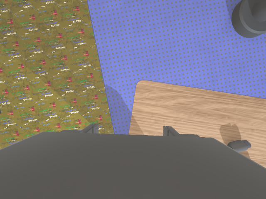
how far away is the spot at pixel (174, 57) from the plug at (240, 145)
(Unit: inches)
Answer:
9.7 in
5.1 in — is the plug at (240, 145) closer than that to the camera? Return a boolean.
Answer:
false
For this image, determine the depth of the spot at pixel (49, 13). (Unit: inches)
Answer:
37.8 in
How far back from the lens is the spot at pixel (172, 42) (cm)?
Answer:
24.5 cm
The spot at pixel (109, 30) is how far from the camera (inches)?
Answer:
9.5 in
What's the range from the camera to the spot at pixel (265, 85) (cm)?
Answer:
25.2 cm
